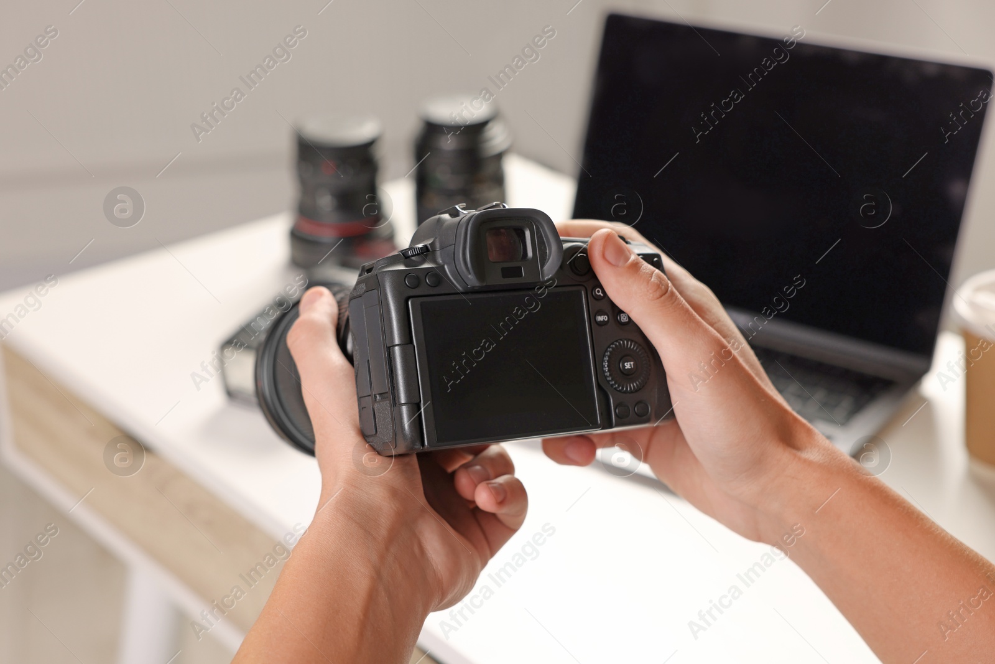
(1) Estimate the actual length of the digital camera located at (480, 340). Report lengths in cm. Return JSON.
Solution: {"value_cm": 17.2}
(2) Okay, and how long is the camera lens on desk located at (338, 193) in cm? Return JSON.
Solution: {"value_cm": 10.8}
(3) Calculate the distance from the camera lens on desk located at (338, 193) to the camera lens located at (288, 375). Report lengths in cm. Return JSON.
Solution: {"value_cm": 26.4}
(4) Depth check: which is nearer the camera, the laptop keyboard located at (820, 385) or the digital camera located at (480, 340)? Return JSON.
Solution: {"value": "digital camera"}
